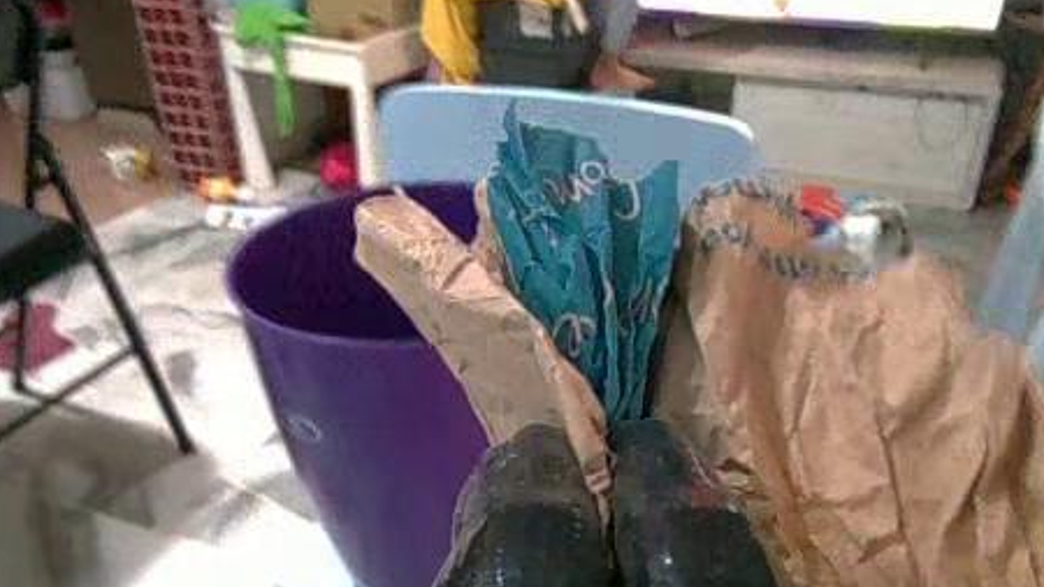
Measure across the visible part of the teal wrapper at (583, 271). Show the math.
Real span ~ 2.0 cm
Edge pixels: (503, 257), (668, 286)
Span in pixels = sqrt((668 - 503)**2 + (286 - 257)**2) = 168 px
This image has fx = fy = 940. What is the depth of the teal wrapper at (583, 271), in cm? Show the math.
Depth = focal length * real span / span in pixels = 940 * 2.0 / 168 = 11.2 cm
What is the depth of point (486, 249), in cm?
11.7
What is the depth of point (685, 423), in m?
0.115
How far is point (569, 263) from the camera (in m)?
0.114
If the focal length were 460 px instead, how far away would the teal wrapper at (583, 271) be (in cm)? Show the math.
Depth = focal length * real span / span in pixels = 460 * 2.0 / 168 = 5.5 cm
